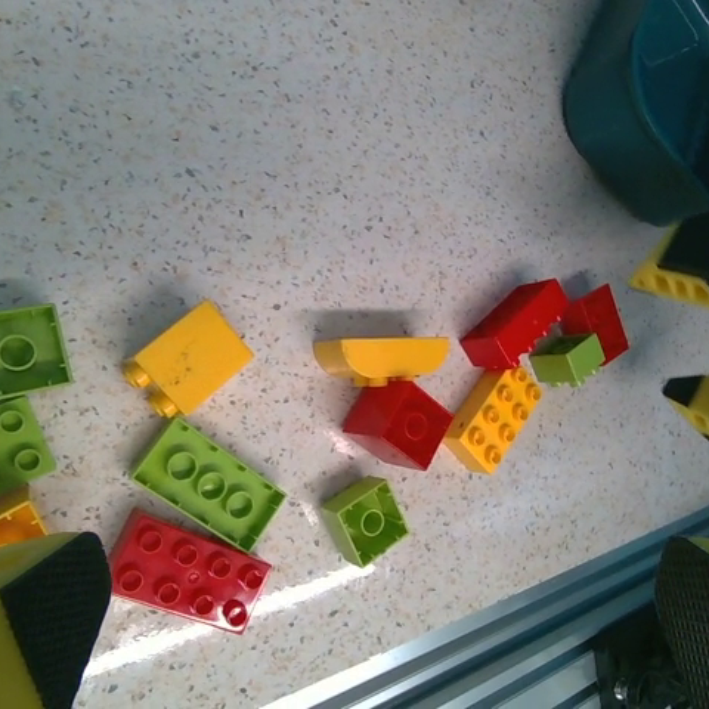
(1) After a quarter turn to the right, which edge would the yellow lego at pixel <194, 358> be closer to, the bottom or top?
Solution: top
(2) To keep the yellow lego at pixel <194, 358> from colliding with the yellow brick at pixel <368, 361>, which sideways direction in the image should it not be moved, right or left?
Solution: right
